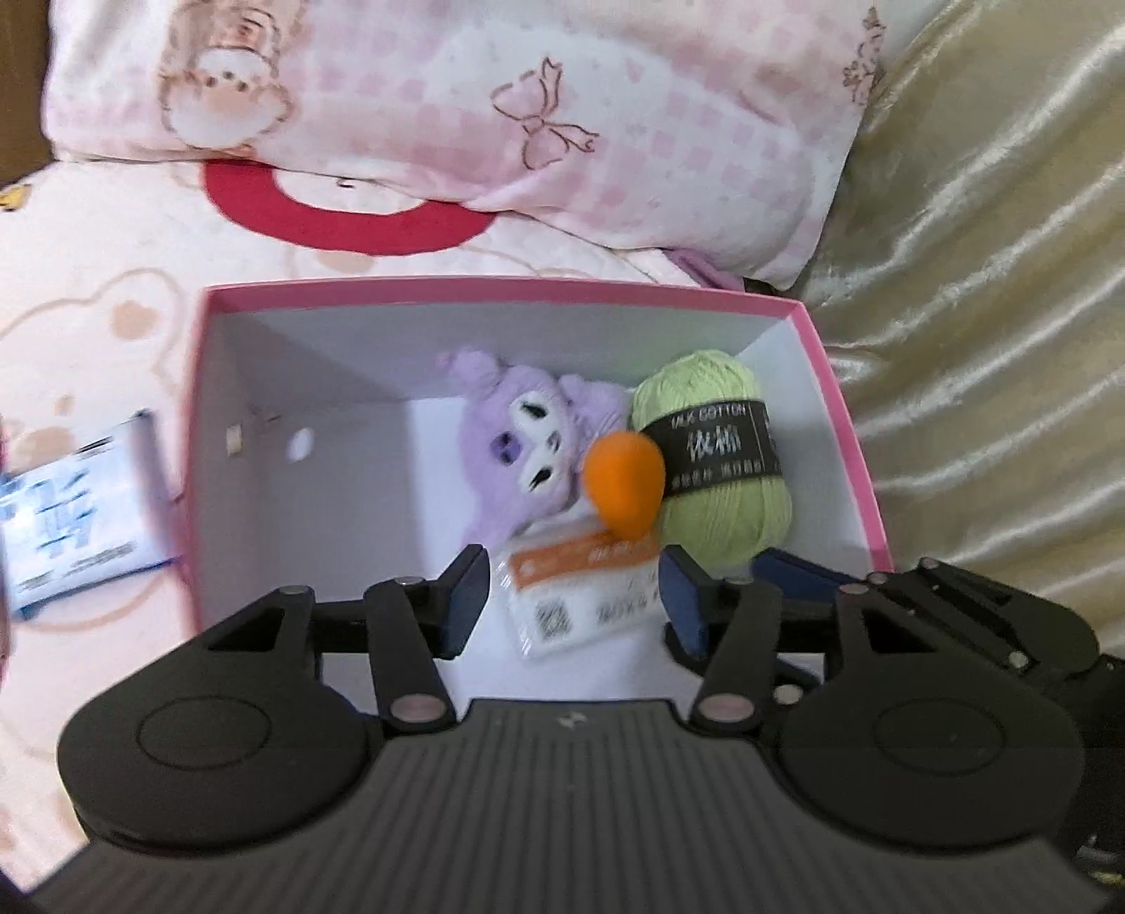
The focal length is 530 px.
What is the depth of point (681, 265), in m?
0.370
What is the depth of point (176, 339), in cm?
23.2
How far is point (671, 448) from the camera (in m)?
0.260
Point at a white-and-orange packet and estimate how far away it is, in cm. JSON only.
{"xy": [584, 591], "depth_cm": 23.7}
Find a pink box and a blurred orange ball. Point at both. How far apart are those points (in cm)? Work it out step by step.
Pink box: at (201, 422), depth ≈ 14.6 cm
Blurred orange ball: at (626, 486), depth ≈ 24.5 cm
Difference across the image ≈ 15.3 cm
Depth difference = 24.5 - 14.6 = 9.9 cm
Straight-line distance = √(difference across the image² + depth difference²) = √(15.3² + 9.9²) = 18.2 cm
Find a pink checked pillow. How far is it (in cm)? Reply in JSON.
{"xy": [493, 106], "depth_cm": 27.0}
